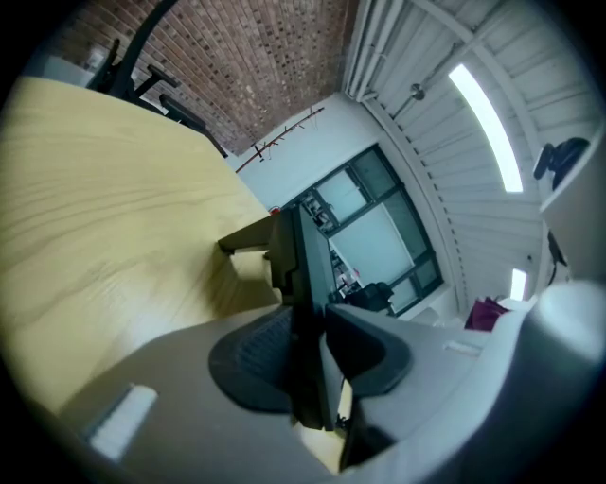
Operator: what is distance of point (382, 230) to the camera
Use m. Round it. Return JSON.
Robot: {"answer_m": 2.46}
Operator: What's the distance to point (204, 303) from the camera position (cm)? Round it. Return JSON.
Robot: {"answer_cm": 10}
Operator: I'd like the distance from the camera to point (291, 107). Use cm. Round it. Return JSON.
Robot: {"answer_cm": 165}
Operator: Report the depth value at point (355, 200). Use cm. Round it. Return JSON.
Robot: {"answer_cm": 242}
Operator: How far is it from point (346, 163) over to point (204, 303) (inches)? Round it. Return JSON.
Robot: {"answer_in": 107}
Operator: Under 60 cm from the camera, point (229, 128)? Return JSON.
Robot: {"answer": false}
